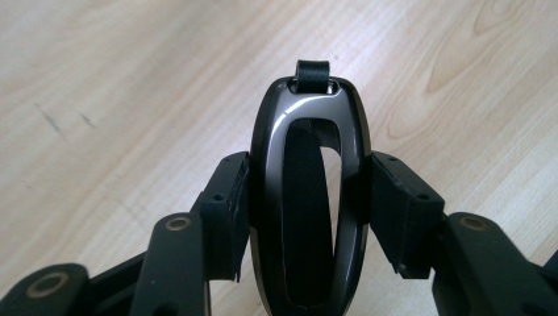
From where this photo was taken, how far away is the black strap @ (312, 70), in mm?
94 mm

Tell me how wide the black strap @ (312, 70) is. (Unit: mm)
10 mm

